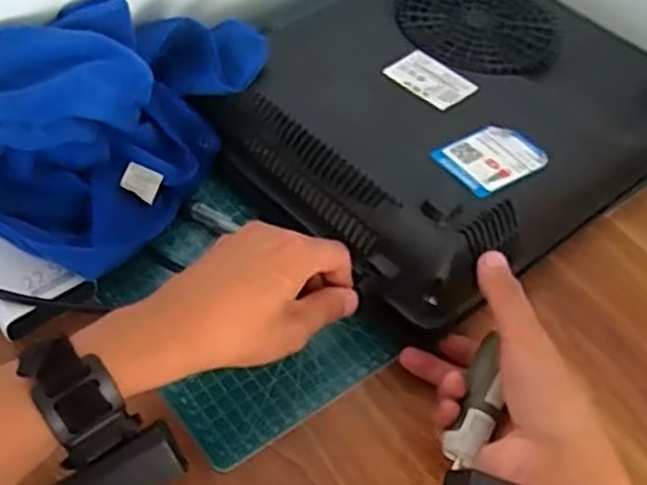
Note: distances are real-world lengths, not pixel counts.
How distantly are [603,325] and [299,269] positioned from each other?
0.240 m

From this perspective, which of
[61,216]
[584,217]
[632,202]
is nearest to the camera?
[61,216]

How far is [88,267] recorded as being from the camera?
44.6cm

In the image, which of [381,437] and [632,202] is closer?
[381,437]

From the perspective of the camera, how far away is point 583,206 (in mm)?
537

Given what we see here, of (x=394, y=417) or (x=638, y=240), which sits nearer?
(x=394, y=417)

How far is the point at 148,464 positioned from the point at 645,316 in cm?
36.3

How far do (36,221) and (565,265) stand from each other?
0.369 metres

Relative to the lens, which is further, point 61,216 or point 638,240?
point 638,240

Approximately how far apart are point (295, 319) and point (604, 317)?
0.245 m

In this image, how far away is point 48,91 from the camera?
1.345 feet

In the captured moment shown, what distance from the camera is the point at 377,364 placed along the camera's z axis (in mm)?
487

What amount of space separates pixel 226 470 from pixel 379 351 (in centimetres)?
13.0

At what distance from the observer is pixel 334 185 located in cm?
49.9

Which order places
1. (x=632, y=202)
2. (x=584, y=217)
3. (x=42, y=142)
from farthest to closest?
1. (x=632, y=202)
2. (x=584, y=217)
3. (x=42, y=142)

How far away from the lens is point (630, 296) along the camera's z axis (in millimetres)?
561

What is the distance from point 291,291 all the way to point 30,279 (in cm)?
17.5

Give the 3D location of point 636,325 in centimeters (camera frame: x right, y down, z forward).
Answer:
(20.0, 5.5, 54.4)

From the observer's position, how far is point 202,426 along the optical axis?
0.437 metres

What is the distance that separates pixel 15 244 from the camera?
0.450 metres

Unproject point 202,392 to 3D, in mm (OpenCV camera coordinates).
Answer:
(-75, 92, 442)

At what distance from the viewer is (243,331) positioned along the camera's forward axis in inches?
14.70

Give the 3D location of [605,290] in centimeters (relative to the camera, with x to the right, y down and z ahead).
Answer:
(18.7, 3.3, 55.9)
